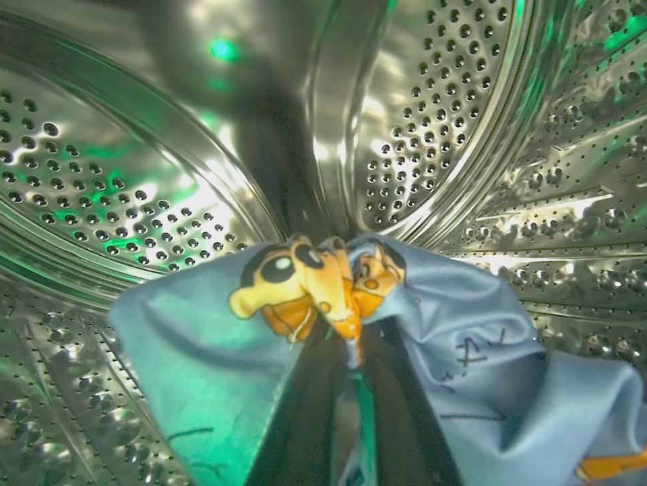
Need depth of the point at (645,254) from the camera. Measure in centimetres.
Approximately 18.3cm
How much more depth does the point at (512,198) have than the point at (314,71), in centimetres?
Approximately 4.0cm
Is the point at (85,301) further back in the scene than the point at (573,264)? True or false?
True
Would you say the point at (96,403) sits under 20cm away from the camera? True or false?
False
